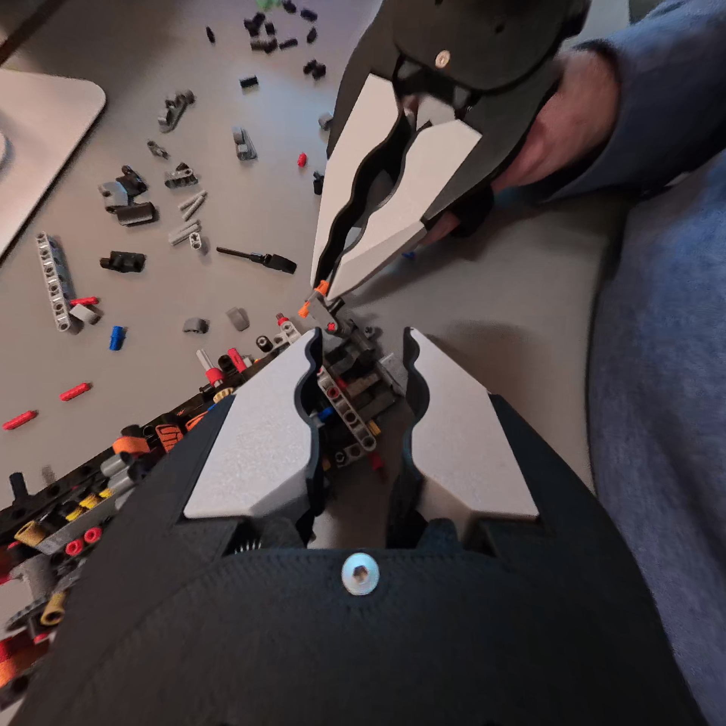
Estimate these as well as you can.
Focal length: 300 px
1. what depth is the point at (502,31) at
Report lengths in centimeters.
About 11.9 centimeters.
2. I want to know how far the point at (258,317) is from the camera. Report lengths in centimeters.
About 20.5 centimeters.
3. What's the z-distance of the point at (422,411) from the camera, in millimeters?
About 93 millimeters.
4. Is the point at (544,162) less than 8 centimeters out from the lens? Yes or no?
No.
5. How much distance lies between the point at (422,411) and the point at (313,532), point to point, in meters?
About 0.113 meters.
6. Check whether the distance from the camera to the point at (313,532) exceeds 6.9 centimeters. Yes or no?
Yes.
